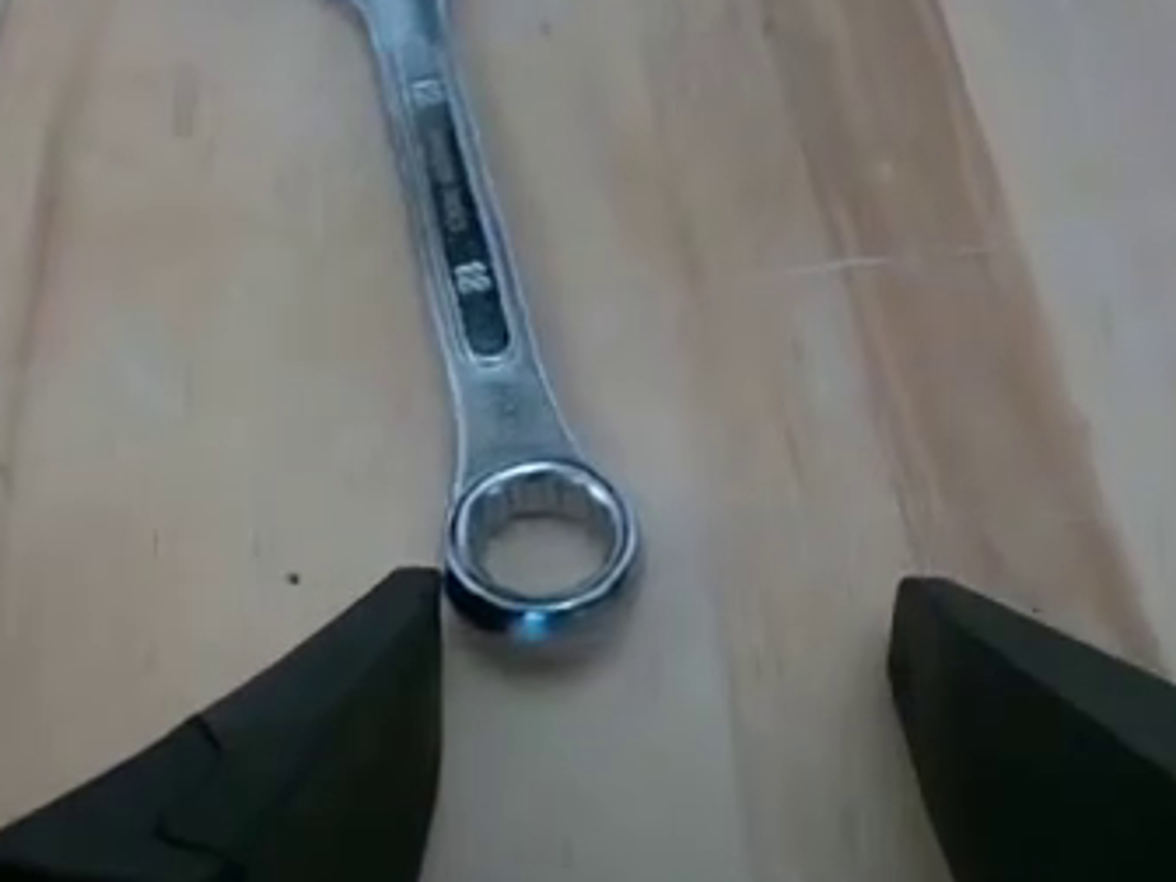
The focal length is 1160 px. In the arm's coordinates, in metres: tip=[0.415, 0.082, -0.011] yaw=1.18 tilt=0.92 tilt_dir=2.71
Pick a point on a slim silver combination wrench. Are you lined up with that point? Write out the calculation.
Slim silver combination wrench: pixel (463, 257)
Where the gripper would land if lowered straight down: (677, 650)
Offset right in the picture ≈ -0.023 m
Offset up in the picture ≈ 0.046 m
Picture right, in the arm's axes = (cos(yaw), sin(yaw)) = (cos(1.18), sin(1.18)) = (0.381, 0.925)
Picture up, in the arm's axes = (-sin(yaw), cos(yaw)) = (-0.925, 0.381)
Move = offset right * picture right + offset up * picture up = -0.023 * (0.381, 0.925) + 0.046 * (-0.925, 0.381) = (-0.051, -0.004) m
Goal = tip + move = (0.415, 0.082) + (-0.051, -0.004) = (0.364, 0.078) m
Distance to move = sqrt((-0.051)^2 + (-0.004)^2) = 0.051 m
Lined up (within 0.02 m)? 0.051 >= 0.02, so no
